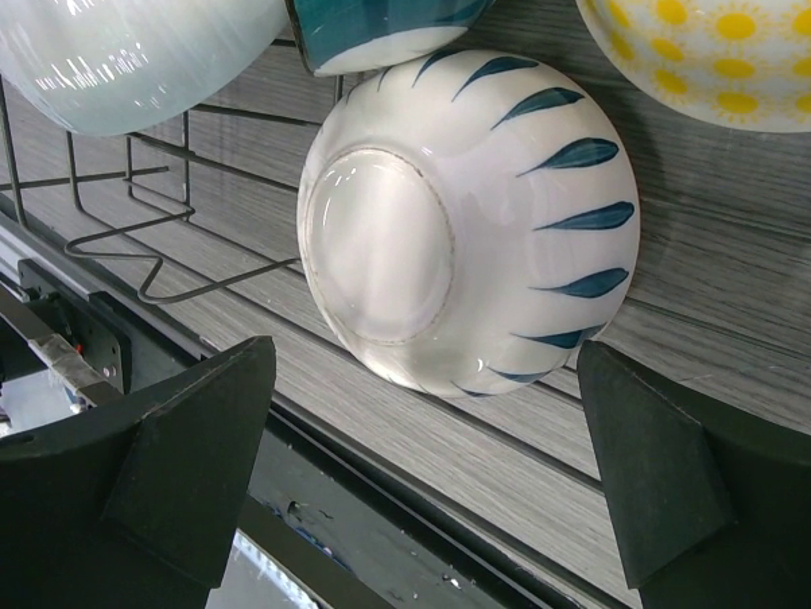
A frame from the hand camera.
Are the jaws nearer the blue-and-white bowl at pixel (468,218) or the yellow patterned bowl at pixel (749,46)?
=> the blue-and-white bowl
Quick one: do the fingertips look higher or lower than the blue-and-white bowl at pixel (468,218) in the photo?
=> lower
